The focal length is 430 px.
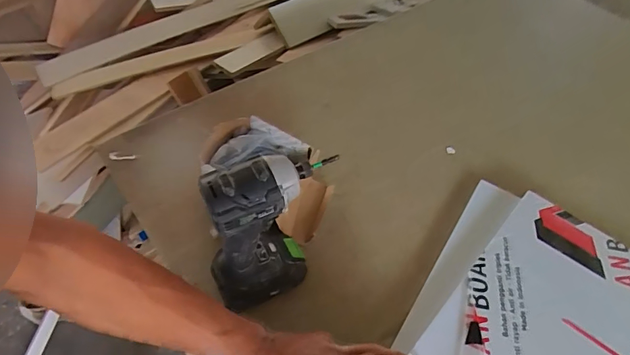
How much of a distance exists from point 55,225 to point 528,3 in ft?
3.790

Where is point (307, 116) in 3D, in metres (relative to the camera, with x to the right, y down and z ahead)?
(-0.015, -0.113, 0.803)

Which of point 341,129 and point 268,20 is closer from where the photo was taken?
point 341,129

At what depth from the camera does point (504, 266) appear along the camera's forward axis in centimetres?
60.5

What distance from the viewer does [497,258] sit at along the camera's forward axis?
61.2cm

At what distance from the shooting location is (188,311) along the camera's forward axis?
1.351ft

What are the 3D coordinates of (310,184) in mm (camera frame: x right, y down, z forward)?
(-8, 12, 701)

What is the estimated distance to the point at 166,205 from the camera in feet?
2.111

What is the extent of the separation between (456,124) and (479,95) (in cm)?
8.7

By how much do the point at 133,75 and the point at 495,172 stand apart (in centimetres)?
104.6

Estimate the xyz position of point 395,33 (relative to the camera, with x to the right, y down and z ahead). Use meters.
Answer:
(0.170, -0.304, 0.920)

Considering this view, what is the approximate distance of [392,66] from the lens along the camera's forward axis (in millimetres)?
888

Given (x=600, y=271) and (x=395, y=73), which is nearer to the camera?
(x=600, y=271)

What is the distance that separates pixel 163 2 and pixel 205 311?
1490 millimetres

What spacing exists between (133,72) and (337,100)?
772 mm

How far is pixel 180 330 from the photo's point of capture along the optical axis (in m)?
0.406

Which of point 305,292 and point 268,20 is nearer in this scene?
point 305,292

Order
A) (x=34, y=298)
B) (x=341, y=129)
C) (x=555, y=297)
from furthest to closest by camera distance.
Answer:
(x=341, y=129) > (x=555, y=297) > (x=34, y=298)

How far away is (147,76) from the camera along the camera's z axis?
1.252m

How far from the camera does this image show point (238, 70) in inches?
49.36

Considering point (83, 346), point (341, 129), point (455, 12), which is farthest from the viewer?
point (83, 346)

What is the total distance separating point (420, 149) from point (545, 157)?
20.9 centimetres

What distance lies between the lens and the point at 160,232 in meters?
0.630
